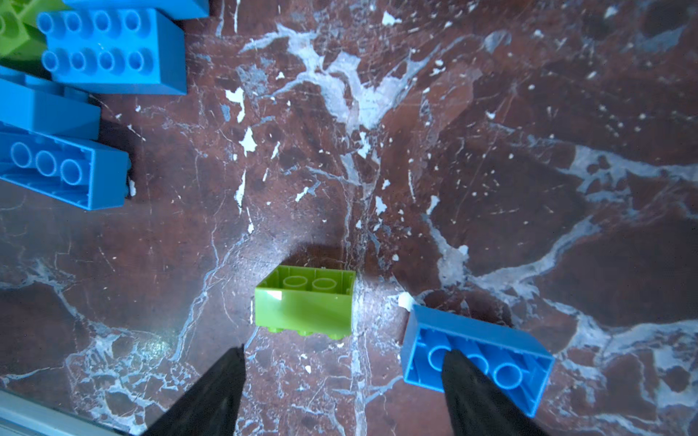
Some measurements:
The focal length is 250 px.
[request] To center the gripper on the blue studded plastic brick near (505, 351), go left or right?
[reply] Right
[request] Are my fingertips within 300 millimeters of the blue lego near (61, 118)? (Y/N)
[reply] Y
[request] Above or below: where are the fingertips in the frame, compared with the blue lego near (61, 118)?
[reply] Below
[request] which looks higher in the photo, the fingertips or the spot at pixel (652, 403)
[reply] The fingertips
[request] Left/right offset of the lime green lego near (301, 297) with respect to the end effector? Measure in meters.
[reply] 0.017 meters left
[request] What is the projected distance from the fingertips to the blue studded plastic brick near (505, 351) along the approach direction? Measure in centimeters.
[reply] About 2.0 centimeters
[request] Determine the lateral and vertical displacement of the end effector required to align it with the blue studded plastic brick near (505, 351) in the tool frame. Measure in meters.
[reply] 0.085 meters right, 0.024 meters down
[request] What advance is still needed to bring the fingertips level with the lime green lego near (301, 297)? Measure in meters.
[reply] About 0.027 meters
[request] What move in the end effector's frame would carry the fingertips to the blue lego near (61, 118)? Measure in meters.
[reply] 0.149 meters left, 0.074 meters up, 0.082 meters forward
